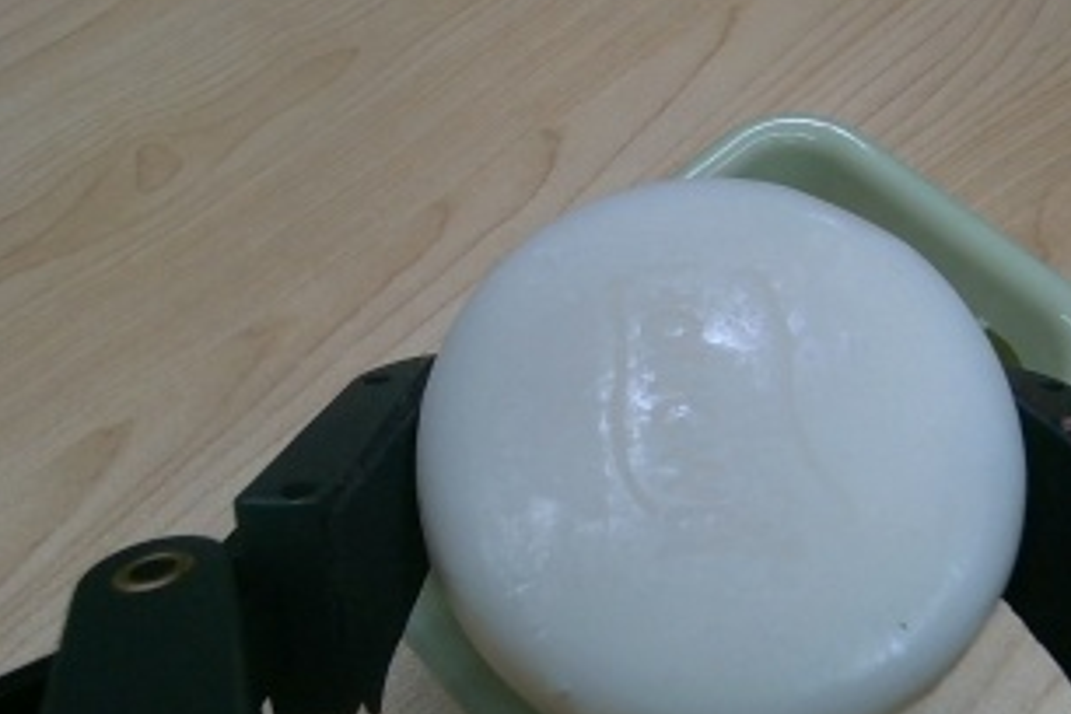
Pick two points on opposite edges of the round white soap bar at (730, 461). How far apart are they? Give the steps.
Actual size ≈ 6.1 cm
Edges: (473, 642), (960, 301)
Apparent size = √((960 - 473)² + (642 - 301)²) = 595 px
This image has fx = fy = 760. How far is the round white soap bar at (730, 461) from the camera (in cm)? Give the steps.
Distance = focal length · actual size / apparent size = 760 · 6.1 / 595 = 7.8 cm
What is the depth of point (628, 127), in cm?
18.9
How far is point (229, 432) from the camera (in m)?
0.156
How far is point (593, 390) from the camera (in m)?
0.075
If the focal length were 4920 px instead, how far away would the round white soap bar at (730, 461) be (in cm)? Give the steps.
Distance = focal length · actual size / apparent size = 4920 · 6.1 / 595 = 50.4 cm
